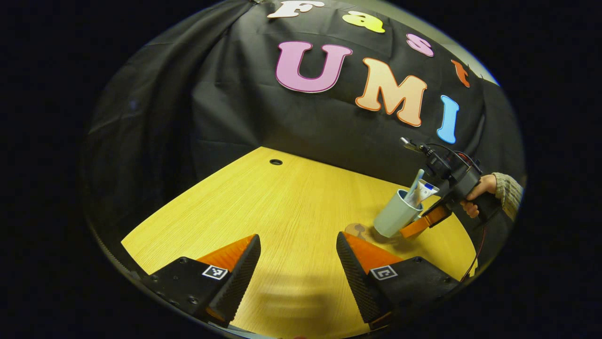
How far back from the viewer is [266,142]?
71.5 centimetres

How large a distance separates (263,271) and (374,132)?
684 millimetres

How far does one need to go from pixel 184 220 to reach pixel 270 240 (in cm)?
20.4

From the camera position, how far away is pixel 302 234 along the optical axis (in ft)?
1.00

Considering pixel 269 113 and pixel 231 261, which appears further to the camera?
pixel 269 113

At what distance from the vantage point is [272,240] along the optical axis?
274mm

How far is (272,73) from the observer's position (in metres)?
0.52

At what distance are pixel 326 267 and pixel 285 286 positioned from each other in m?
0.09

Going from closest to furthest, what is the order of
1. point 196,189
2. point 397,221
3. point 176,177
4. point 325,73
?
point 397,221 < point 196,189 < point 325,73 < point 176,177

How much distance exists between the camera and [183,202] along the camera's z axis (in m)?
0.29

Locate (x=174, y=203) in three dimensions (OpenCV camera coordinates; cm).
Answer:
(-32.3, 8.8, 27.4)

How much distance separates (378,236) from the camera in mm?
339

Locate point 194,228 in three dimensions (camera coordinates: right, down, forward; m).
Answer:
(-0.228, 0.134, 0.240)

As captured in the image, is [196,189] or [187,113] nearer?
[196,189]

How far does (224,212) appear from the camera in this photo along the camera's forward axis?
1.022 feet

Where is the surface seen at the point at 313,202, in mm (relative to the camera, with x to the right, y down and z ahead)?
(37, 96, 423)

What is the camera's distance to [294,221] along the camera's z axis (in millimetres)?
338

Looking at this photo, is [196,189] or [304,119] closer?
[196,189]

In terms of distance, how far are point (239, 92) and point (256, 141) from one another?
0.29 metres

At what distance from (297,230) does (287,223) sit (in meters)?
0.03

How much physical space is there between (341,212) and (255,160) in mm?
406

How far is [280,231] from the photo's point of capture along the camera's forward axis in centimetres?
30.0

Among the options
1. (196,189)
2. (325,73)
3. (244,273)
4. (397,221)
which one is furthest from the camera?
(325,73)
